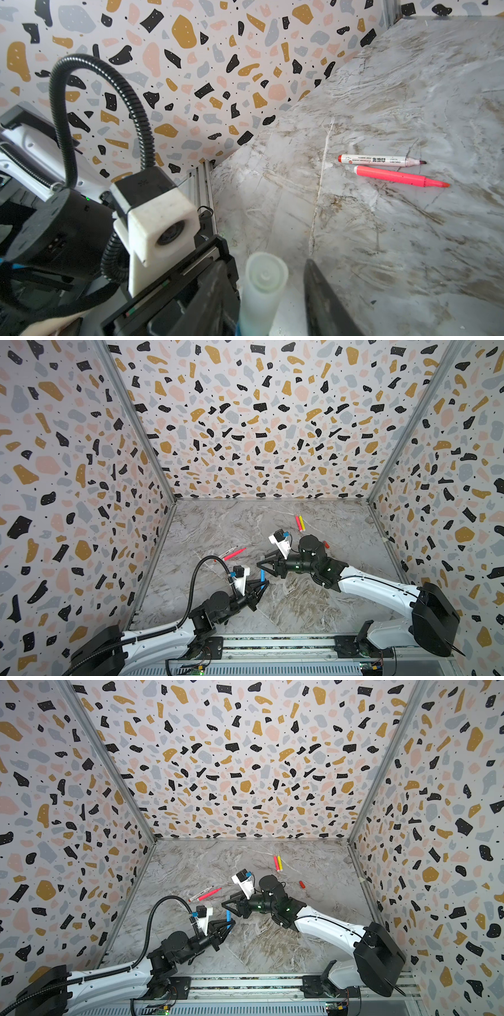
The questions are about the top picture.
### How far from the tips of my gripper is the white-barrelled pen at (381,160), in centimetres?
30.6 cm

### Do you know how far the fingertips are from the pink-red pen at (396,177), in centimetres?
28.9 cm

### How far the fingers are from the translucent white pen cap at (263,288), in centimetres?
2.7 cm

